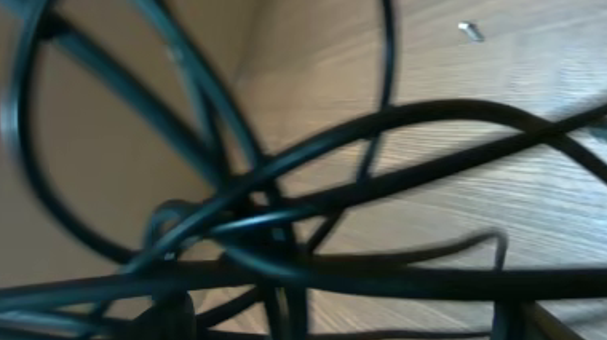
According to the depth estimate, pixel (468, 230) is 32 cm from the camera.
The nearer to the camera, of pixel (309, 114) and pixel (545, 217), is pixel (545, 217).
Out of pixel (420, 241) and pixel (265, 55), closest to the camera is pixel (420, 241).
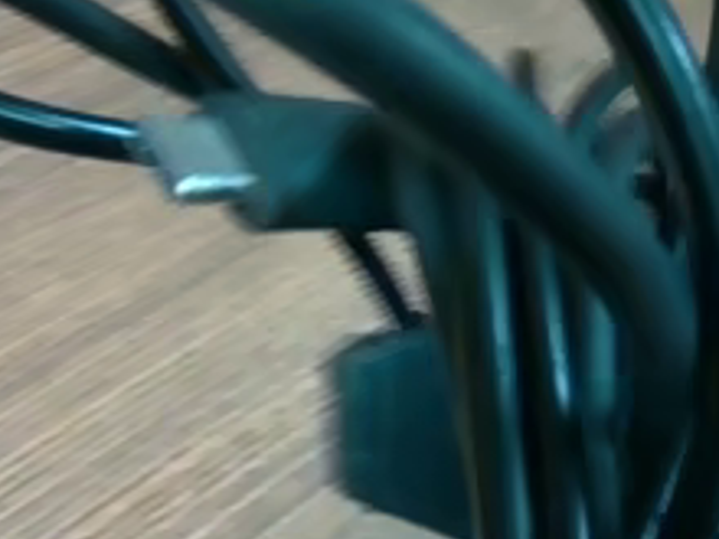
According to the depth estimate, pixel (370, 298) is 33 cm from the camera.
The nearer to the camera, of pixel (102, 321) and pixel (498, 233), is pixel (498, 233).
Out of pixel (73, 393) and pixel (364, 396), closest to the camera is pixel (364, 396).
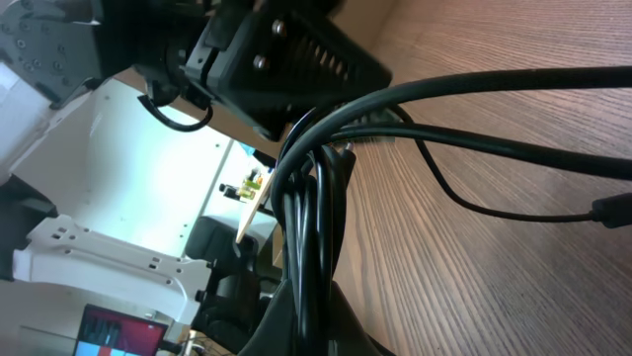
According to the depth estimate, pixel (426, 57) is 47 cm from the camera.
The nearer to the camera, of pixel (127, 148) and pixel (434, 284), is pixel (434, 284).
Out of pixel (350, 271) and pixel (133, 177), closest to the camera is pixel (350, 271).
